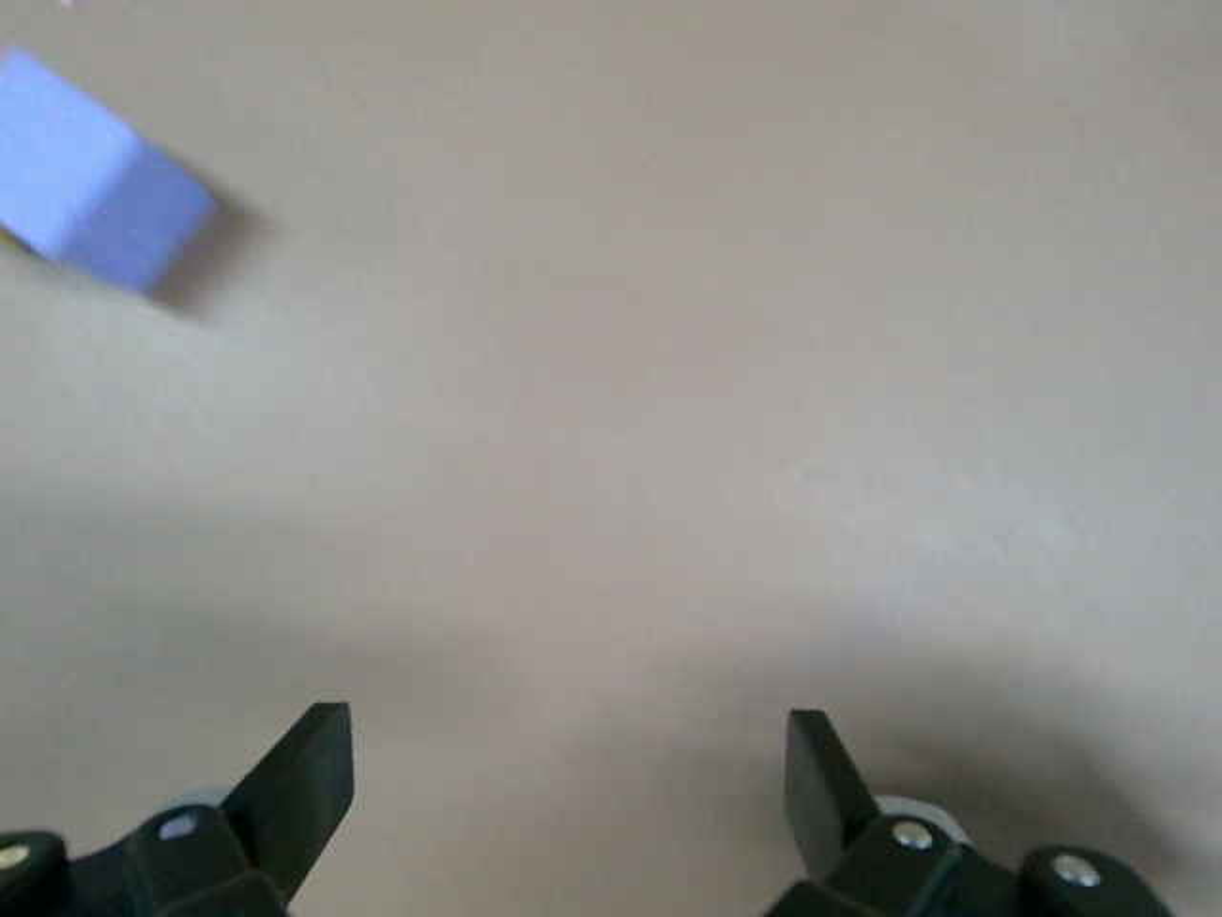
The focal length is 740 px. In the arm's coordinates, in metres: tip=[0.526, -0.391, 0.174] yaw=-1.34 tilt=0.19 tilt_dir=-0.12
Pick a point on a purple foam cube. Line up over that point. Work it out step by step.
Purple foam cube: pixel (96, 199)
Going straight down, the gripper lands at: (571, 634)
Error right in the image ~ -0.185 m
Error up in the image ~ 0.180 m
Image right, in the arm's axes = (cos(yaw), sin(yaw)) = (cos(-1.34), sin(-1.34)) = (0.229, -0.973)
Image up, in the arm's axes = (-sin(yaw), cos(yaw)) = (0.973, 0.229)
Move = error right * image right + error up * image up = -0.185 * (0.229, -0.973) + 0.180 * (0.973, 0.229) = (0.133, 0.221) m
Goal = tip + move = (0.526, -0.391) + (0.133, 0.221) = (0.659, -0.170) m
Length of the move = sqrt(0.133**2 + 0.221**2) = 0.258 m
Lined up before the move (within 0.02 m)? 0.258 >= 0.02, so no
